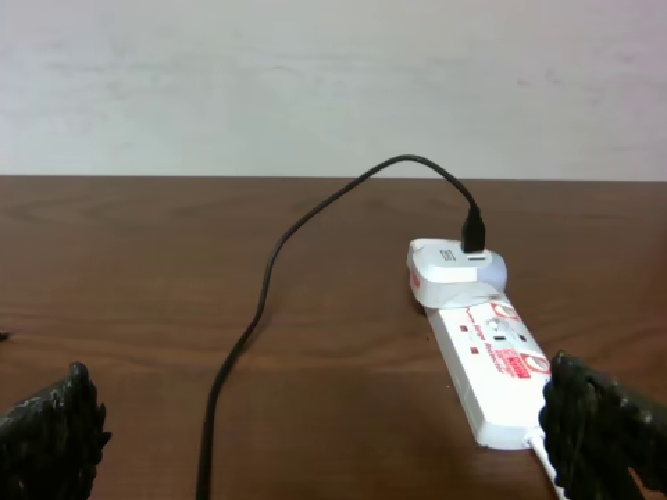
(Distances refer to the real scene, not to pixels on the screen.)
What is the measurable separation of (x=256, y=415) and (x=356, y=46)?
0.439 m

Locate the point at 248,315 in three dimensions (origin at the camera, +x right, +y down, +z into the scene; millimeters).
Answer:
(-70, 54, 366)

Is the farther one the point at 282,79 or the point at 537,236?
the point at 282,79

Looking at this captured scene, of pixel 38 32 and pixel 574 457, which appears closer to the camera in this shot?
pixel 574 457

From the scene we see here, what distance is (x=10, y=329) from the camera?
1.114 ft

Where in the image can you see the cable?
(254, 327)

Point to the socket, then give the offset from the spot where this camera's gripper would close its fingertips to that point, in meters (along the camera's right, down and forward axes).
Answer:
(499, 364), offset (0.113, 0.041, 0.206)

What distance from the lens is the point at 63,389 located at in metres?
0.083

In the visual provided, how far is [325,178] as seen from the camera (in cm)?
61.8

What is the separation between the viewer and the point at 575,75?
1.881ft

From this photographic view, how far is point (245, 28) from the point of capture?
0.516m

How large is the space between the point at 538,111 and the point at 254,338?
0.478 m

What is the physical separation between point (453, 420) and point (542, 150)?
1.514ft

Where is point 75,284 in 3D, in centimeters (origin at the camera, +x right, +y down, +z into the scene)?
(-23.2, 3.1, 39.3)

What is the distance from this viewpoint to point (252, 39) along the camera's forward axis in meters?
0.523

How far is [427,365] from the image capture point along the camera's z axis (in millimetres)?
328

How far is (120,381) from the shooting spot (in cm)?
30.2

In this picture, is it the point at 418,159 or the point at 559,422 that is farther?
the point at 418,159

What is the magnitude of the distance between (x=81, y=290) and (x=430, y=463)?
12.44 inches
